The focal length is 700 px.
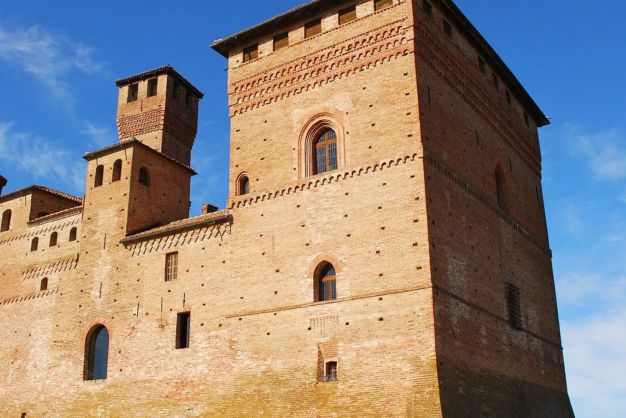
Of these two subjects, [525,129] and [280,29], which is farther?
[525,129]

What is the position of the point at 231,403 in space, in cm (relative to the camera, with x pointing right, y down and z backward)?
(-227, 537, -1928)

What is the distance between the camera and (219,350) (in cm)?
2015

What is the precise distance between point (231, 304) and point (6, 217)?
550 inches

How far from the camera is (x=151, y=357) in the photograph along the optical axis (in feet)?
70.4

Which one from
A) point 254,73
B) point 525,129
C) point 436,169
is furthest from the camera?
point 525,129

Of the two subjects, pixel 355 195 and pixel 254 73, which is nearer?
pixel 355 195

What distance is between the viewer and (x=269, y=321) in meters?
19.4

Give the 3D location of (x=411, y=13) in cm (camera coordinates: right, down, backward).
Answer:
(278, -556, -2009)

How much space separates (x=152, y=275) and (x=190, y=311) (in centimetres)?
226

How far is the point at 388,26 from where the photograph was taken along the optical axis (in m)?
20.5

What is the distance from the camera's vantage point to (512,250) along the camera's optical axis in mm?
22944

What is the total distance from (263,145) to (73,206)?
35.5ft

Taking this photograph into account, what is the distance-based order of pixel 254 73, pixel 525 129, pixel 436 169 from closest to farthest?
1. pixel 436 169
2. pixel 254 73
3. pixel 525 129

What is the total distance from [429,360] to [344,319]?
2.56 meters

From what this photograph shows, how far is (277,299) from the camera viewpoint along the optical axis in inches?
768

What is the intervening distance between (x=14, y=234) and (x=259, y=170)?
12647mm

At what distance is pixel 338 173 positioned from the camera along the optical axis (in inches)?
778

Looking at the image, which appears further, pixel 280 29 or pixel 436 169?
pixel 280 29

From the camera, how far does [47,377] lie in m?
23.9

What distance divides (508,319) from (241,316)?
8.04 m

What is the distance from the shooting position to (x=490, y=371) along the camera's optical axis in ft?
62.8

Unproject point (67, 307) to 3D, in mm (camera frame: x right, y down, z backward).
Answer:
(-8702, 3495, -24417)
